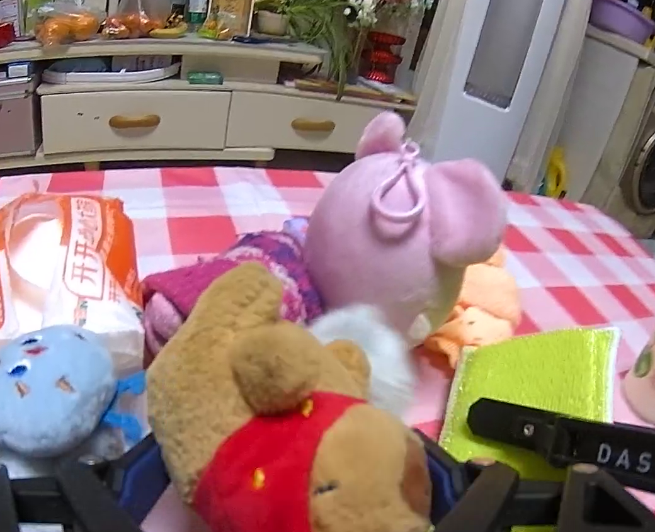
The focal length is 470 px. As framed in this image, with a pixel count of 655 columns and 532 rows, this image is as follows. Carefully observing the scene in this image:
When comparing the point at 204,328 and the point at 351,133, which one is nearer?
the point at 204,328

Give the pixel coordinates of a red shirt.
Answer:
(257,490)

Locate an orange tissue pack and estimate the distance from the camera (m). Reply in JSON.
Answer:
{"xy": [60, 269], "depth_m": 0.162}

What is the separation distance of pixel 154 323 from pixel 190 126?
45.15 inches

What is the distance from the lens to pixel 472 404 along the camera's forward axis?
20.1 cm

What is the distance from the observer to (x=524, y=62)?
127.6cm

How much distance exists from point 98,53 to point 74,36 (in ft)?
0.281

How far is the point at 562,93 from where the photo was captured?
1.340 meters

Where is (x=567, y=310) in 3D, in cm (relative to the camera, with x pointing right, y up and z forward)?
(21.0, -3.3, 37.1)

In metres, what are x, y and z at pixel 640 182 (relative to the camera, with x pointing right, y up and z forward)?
(1.294, 0.385, 1.616)

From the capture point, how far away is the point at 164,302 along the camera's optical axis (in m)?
0.196

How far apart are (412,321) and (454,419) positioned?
54 millimetres

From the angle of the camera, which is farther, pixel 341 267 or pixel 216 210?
pixel 216 210

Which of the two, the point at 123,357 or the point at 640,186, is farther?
the point at 640,186

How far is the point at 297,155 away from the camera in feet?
4.825

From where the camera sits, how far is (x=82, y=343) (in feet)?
0.407

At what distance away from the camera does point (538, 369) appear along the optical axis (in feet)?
0.691

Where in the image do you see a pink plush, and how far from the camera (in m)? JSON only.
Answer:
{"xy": [407, 237], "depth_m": 0.212}

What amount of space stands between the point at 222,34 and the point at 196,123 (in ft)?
0.868

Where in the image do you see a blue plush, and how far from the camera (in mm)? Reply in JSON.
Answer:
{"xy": [47, 396], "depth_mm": 106}

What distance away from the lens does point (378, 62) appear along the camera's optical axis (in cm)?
151.8
